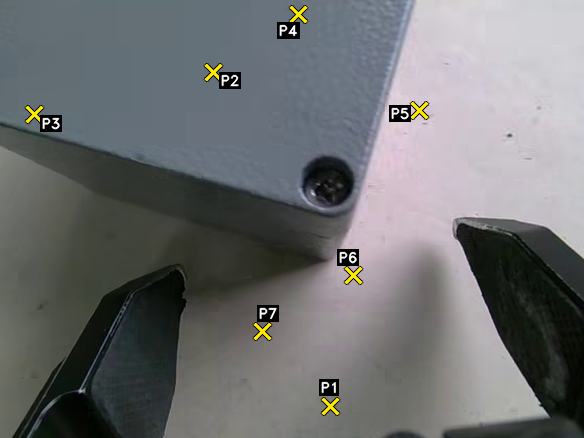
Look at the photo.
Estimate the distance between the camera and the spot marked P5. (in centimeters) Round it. Relative to the camera, the spot marked P5 sits at a depth of 13 cm.
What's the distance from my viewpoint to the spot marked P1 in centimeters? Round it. From the viewpoint of this photo, the spot marked P1 is 10 cm away.
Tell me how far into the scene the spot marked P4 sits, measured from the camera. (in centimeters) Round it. From the viewpoint of this photo, the spot marked P4 is 7 cm away.
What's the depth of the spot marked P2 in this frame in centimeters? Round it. In camera coordinates, the spot marked P2 has a depth of 7 cm.
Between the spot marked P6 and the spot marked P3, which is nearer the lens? Of the spot marked P3 and the spot marked P6, the one in front from the camera's view is the spot marked P3.
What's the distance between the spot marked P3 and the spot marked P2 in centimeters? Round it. The actual distance between the spot marked P3 and the spot marked P2 is close to 3 cm.
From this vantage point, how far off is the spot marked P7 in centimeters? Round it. From the viewpoint of this photo, the spot marked P7 is 11 cm away.
